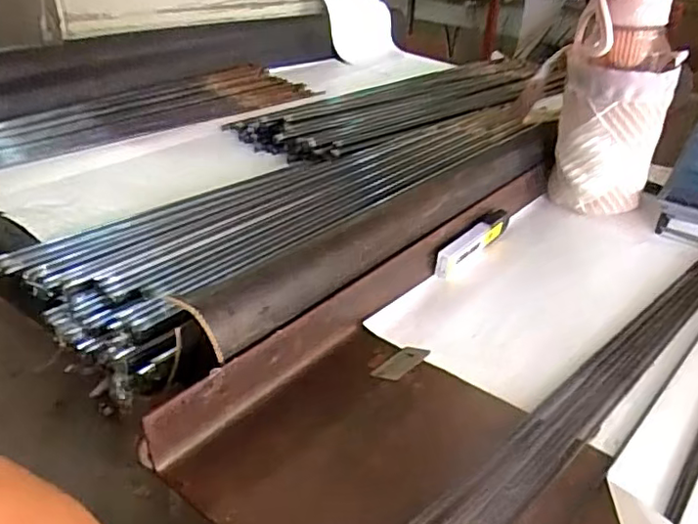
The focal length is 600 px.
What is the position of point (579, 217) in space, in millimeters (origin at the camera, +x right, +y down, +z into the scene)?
(251, -49, 659)

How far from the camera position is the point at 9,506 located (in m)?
0.248

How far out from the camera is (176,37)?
3.492ft

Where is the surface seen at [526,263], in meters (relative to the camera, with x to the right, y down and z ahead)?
(0.166, 0.001, 0.565)

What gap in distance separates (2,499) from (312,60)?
114.3cm

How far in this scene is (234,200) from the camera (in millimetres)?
731

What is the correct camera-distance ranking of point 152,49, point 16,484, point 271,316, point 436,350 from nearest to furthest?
point 16,484 → point 271,316 → point 436,350 → point 152,49

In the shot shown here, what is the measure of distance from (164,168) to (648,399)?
0.603m

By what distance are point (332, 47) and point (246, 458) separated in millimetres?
1104

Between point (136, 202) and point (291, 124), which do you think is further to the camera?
point (291, 124)

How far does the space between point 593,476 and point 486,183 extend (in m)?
0.319

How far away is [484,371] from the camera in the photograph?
0.435 meters

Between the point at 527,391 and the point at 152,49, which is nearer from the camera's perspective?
the point at 527,391

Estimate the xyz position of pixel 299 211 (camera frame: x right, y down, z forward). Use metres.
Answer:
(-0.068, -0.070, 0.836)

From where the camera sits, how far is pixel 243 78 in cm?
107.0

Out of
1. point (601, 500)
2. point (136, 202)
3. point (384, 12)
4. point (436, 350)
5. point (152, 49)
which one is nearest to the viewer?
point (601, 500)

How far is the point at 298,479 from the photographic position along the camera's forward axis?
0.348 metres

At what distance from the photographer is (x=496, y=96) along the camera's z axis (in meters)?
1.043

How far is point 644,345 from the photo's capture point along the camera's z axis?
0.467 m

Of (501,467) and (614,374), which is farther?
(614,374)

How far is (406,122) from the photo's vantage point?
3.019 ft

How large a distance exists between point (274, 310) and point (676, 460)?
269 mm

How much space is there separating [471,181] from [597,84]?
0.165 metres
